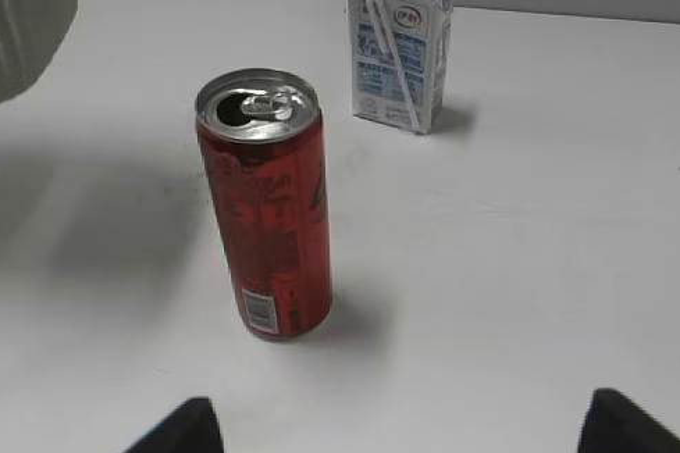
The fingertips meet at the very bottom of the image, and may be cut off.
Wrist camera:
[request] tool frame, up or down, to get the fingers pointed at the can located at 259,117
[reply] up
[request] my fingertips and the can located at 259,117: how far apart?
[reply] roughly 0.21 m
